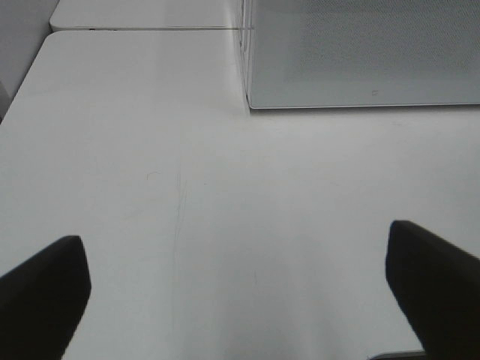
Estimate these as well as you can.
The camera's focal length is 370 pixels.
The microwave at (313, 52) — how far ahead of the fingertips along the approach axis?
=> 39.3 centimetres
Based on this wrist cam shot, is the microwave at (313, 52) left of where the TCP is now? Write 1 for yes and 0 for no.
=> 0
